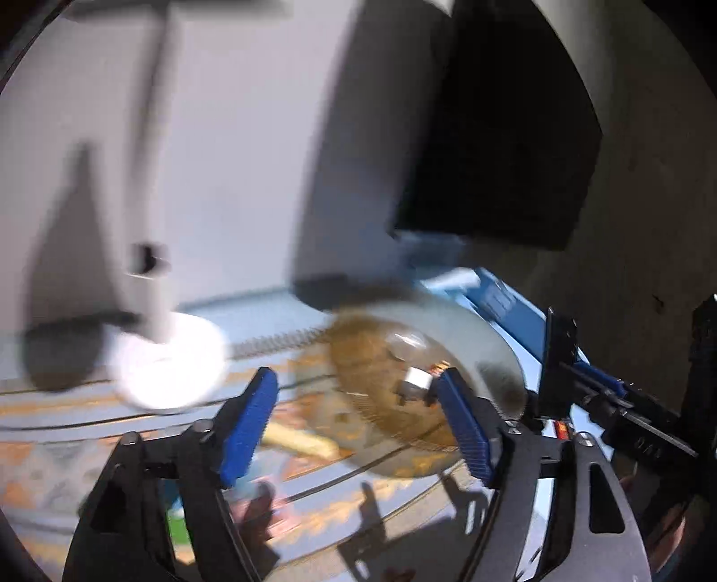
> Which is farther out, point column 248, row 186 or point column 224, row 144? Answer in a sentence.
Seen from the camera, of point column 248, row 186 and point column 224, row 144 the further one is point column 248, row 186.
> Is the distance from the camera to point column 421, row 297 greater than the distance to point column 434, row 102?
Yes.
> How far does point column 310, row 198 sit from point column 224, row 144? A rough figure will do. Answer in a sentence.
As the crow flies, point column 224, row 144 to point column 310, row 198 is 15 cm.
